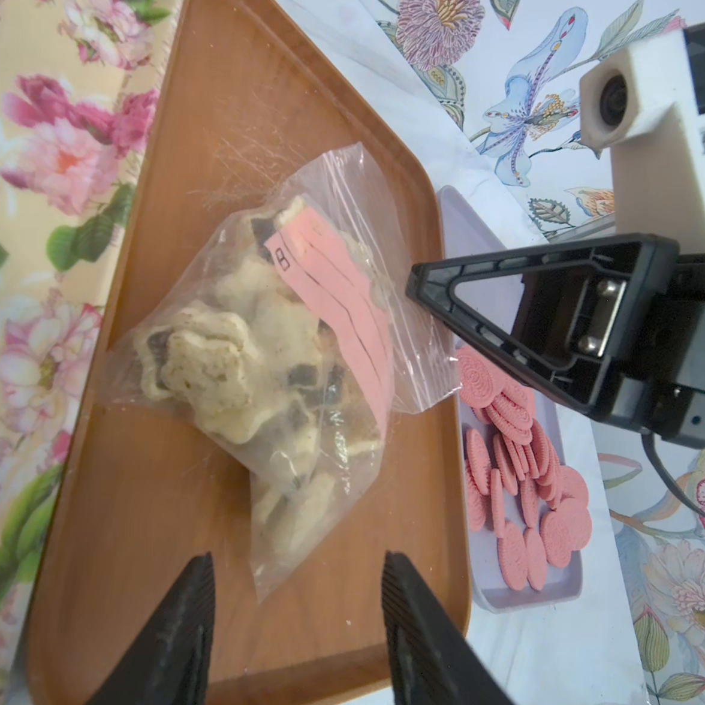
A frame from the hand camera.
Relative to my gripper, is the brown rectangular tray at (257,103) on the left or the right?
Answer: Easy: left.
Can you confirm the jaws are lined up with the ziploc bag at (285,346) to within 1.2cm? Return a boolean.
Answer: false
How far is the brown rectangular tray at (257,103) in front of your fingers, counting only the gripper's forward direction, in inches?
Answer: I'd say 7.1in.
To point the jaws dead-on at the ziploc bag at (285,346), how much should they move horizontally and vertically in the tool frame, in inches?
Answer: Shift 0.2in left and 1.2in up.
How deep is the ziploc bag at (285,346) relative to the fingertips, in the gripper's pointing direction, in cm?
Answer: About 5.6cm.
